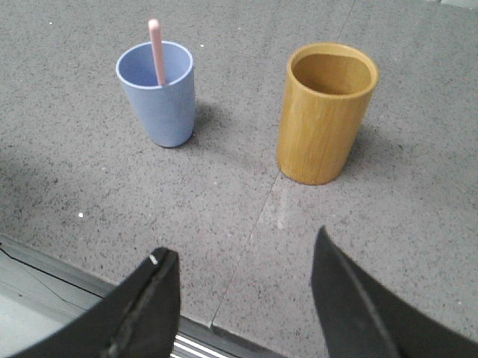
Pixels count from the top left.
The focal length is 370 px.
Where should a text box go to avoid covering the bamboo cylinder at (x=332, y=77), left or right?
left

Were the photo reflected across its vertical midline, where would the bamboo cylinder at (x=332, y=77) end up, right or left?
left

